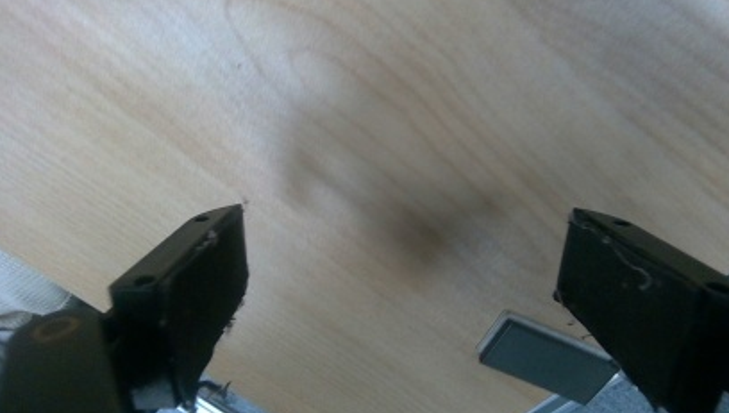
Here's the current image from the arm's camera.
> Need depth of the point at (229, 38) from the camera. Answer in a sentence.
The point at (229, 38) is at a depth of 10.9 cm.
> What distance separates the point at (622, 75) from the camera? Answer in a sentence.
The point at (622, 75) lies at roughly 10.4 cm from the camera.
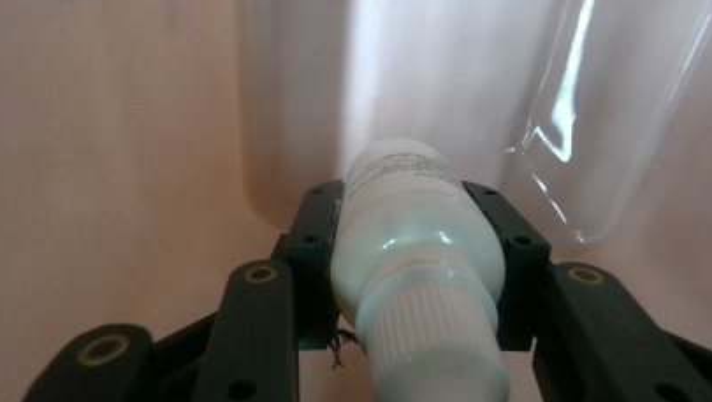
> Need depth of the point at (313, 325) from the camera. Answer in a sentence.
The point at (313, 325) is at a depth of 8.0 cm.
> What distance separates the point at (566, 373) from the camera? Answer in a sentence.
The point at (566, 373) lies at roughly 6.4 cm from the camera.
